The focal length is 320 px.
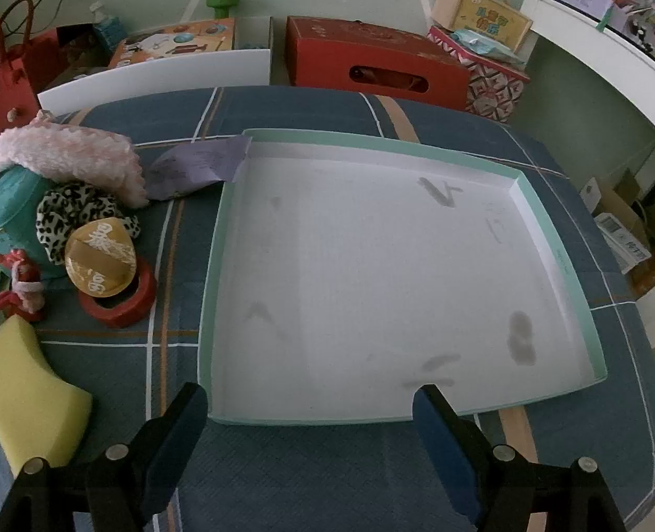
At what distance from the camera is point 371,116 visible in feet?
1.194

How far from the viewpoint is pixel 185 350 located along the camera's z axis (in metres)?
0.173

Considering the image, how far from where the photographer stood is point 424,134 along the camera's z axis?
35.7cm

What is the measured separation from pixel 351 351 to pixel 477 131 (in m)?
0.386

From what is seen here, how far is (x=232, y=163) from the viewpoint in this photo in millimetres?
223

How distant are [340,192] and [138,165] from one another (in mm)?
162

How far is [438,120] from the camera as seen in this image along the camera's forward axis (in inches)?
15.52

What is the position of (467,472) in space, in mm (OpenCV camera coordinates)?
(37, 51, 63)

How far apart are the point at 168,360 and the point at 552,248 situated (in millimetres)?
334

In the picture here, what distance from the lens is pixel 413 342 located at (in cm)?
19.7

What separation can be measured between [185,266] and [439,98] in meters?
0.548

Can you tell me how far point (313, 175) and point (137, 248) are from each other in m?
0.156

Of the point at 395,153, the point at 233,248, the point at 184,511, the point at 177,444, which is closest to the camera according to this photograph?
the point at 177,444

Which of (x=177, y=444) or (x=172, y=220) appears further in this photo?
(x=172, y=220)

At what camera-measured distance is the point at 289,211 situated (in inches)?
9.58

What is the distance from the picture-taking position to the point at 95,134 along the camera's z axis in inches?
6.03

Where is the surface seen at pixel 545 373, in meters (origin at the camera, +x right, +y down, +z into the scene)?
(0.172, 0.078, 0.198)

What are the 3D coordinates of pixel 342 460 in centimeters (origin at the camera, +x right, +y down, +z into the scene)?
(1.0, 10.5, 15.1)

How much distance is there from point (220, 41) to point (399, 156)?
15.57 inches

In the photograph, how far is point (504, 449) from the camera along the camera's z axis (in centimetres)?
6.7

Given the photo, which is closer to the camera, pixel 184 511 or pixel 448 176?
pixel 184 511

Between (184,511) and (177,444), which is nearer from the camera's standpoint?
(177,444)

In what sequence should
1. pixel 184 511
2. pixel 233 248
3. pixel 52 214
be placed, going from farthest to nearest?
pixel 233 248 > pixel 52 214 > pixel 184 511
